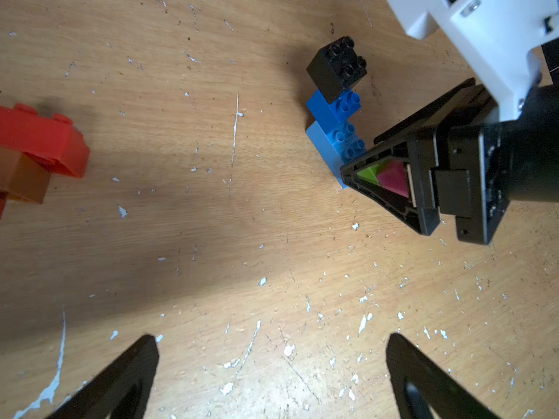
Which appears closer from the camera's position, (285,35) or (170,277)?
(170,277)

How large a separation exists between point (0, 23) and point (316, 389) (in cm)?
31.8

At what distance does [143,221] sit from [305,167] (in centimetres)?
13.8

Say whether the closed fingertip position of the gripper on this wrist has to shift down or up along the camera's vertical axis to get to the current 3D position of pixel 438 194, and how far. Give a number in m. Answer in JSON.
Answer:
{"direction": "up", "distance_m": 0.059}

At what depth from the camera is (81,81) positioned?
152 millimetres

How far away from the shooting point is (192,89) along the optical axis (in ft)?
0.60

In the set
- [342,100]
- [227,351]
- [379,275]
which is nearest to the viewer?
[227,351]

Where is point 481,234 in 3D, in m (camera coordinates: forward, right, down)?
(0.128, 0.104, 0.012)

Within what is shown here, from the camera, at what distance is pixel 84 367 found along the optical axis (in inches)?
5.01

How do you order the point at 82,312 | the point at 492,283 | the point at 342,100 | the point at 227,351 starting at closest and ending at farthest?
the point at 82,312 → the point at 227,351 → the point at 342,100 → the point at 492,283

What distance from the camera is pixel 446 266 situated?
0.895ft

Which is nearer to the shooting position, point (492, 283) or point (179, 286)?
point (179, 286)

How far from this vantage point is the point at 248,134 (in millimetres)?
198

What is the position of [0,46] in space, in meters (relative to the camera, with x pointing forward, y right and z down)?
(0.136, -0.173, -0.094)

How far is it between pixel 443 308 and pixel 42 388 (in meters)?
0.33

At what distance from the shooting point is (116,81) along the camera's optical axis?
0.529 ft

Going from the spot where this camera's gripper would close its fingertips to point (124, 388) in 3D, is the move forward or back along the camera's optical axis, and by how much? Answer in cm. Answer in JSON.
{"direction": "back", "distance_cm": 2.3}

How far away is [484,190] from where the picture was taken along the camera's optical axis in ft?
0.39

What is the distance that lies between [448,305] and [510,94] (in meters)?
0.22

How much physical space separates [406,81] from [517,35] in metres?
0.22

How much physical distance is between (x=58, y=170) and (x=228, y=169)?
0.11 meters

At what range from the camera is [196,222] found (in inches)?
6.61

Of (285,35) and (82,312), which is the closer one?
(82,312)

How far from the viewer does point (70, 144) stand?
12.3 centimetres

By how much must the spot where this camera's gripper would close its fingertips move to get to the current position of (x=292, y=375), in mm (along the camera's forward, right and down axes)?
(83, 15, 66)

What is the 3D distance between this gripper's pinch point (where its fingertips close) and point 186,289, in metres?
0.09

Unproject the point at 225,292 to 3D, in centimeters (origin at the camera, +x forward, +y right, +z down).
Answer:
(16.8, -3.9, 5.7)
